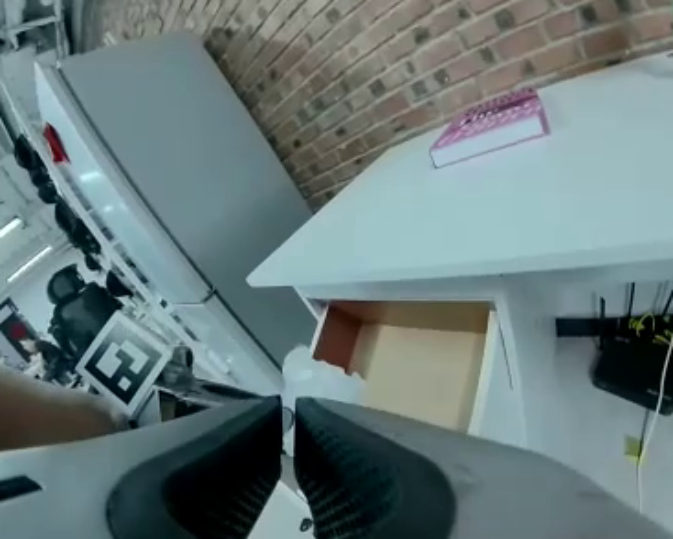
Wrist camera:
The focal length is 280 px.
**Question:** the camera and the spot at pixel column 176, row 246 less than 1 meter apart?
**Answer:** Yes

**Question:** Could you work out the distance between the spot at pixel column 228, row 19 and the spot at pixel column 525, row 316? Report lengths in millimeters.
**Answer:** About 1231 millimeters

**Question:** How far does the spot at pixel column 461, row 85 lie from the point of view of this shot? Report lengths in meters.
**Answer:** About 0.630 meters

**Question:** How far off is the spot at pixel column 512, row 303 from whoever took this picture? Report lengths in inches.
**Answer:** About 11.3 inches

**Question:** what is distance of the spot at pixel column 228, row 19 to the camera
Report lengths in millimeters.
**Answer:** About 750 millimeters

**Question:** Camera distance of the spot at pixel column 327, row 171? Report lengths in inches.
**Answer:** About 40.7 inches

